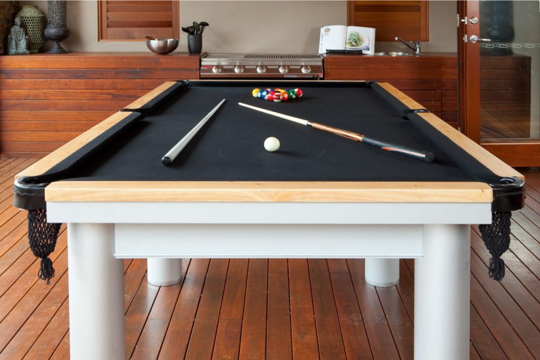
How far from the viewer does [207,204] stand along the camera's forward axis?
146 cm

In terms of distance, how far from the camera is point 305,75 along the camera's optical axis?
5098 millimetres

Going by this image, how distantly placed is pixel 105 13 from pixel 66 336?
13.2 ft

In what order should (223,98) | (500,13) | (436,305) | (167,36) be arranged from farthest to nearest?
1. (167,36)
2. (500,13)
3. (223,98)
4. (436,305)

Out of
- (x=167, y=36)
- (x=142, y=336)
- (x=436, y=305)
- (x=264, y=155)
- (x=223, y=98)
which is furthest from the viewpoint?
(x=167, y=36)

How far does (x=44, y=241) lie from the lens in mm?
1526

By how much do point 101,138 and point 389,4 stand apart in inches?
169

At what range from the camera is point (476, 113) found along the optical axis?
482 centimetres

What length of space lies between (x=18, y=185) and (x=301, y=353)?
44.9 inches

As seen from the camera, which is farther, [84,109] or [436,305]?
[84,109]

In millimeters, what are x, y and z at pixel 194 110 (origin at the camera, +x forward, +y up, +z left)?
(2691, 294, 318)

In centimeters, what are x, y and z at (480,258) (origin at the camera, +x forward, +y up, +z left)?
(306, -38, -101)

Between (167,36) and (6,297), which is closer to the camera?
(6,297)

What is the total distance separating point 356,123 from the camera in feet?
7.93

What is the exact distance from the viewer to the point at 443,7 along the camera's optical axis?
5676mm

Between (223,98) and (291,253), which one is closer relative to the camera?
(291,253)

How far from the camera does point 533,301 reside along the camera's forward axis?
2600 millimetres

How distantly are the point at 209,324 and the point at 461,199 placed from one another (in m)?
1.28

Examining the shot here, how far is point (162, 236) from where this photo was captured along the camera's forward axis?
154 centimetres

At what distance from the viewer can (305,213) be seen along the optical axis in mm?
1465

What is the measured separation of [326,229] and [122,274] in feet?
1.74

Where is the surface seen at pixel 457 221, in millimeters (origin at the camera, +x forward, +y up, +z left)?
(1454, -95, -429)

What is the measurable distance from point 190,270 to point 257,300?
0.47 m
